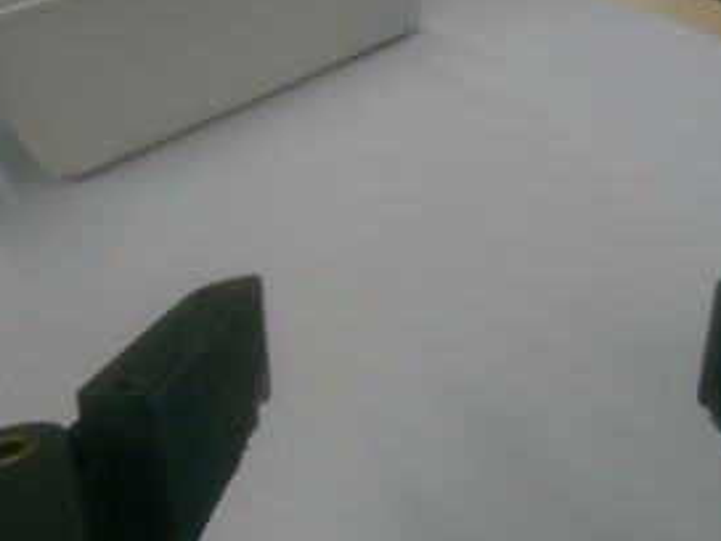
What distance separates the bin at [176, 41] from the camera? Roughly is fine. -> Estimated at 0.32 m.
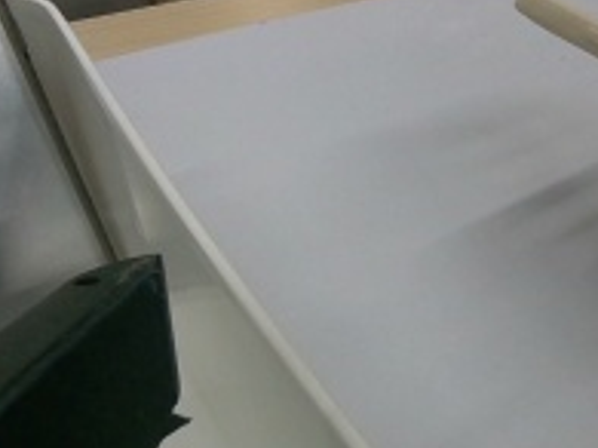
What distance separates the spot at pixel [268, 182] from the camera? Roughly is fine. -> Estimated at 0.32 m.
